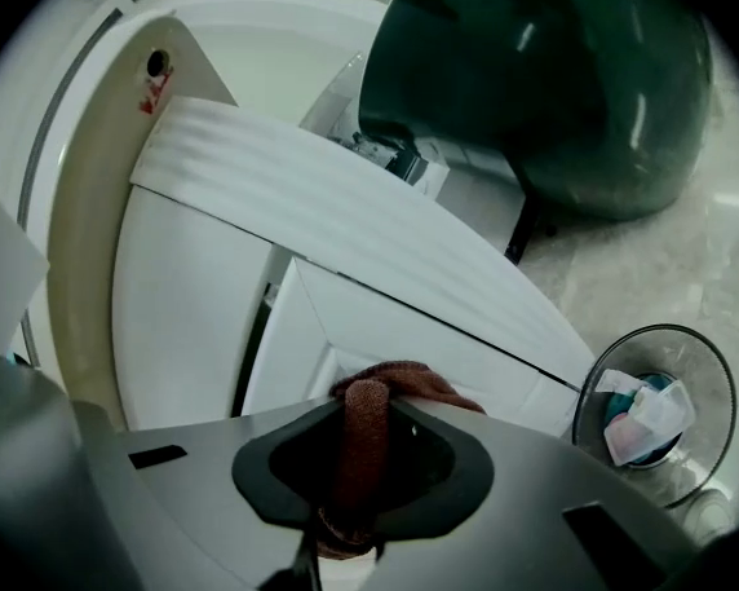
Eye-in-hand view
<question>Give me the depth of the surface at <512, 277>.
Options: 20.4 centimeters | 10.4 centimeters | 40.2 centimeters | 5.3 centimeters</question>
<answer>10.4 centimeters</answer>
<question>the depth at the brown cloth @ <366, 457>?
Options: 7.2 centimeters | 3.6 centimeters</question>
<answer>7.2 centimeters</answer>
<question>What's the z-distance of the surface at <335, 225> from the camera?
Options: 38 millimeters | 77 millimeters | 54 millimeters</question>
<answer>77 millimeters</answer>
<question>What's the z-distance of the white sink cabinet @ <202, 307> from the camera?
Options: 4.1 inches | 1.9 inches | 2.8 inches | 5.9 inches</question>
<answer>2.8 inches</answer>
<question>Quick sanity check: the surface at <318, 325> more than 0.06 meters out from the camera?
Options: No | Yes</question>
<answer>Yes</answer>
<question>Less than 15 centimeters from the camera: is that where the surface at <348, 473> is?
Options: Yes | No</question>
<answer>Yes</answer>
